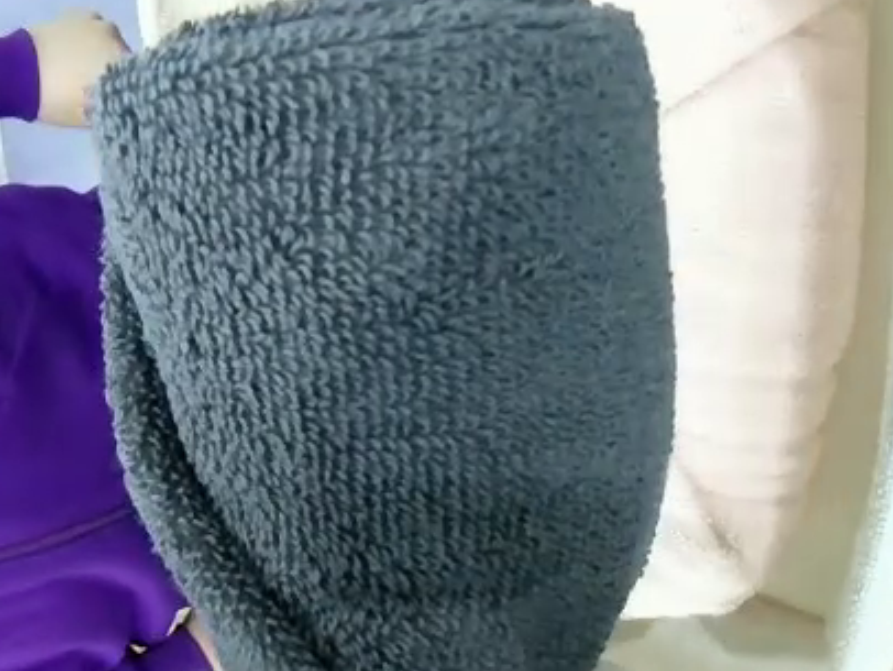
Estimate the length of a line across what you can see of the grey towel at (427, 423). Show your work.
True size: about 6.7 cm
Endpoints: (119, 440), (671, 410)
Size in pixels = sqrt((671 - 119)^2 + (440 - 410)^2) = 553 px
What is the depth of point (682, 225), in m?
0.195
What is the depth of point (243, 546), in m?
0.087
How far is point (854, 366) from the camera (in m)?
0.234
